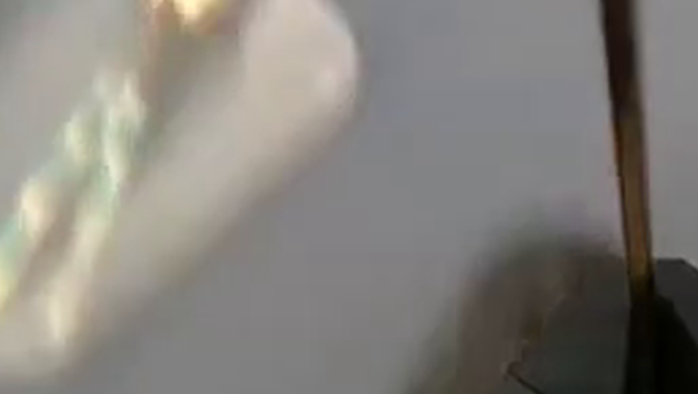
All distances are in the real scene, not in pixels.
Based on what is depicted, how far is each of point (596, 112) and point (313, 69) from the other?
107 millimetres

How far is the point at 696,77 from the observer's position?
10.98 inches

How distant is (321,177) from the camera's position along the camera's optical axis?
0.330m

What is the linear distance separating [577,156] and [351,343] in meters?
0.101

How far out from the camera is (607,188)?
0.286 meters

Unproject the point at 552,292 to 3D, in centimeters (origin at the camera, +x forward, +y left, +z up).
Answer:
(28.8, -6.7, -3.2)

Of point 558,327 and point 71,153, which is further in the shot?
point 71,153

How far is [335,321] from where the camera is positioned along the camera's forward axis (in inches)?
12.52

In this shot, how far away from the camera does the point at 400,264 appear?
31.1 cm

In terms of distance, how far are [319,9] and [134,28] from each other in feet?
0.256

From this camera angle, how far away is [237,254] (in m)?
0.338

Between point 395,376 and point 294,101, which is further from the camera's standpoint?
point 294,101

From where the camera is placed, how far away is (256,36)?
0.350 m

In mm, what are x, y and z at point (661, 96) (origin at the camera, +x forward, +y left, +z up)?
(283, -105, 34)

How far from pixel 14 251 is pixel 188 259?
0.076 meters

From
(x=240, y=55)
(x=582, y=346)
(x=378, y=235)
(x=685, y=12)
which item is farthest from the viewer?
(x=240, y=55)

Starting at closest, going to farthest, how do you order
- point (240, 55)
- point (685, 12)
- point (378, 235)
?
point (685, 12) < point (378, 235) < point (240, 55)

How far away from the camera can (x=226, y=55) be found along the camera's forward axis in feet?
1.160

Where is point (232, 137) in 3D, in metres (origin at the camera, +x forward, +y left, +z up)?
(0.344, 0.041, 0.023)

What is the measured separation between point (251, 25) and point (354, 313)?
119 mm

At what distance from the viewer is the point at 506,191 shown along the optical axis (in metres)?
0.300

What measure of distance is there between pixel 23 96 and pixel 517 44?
0.667 feet

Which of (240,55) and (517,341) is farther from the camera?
(240,55)
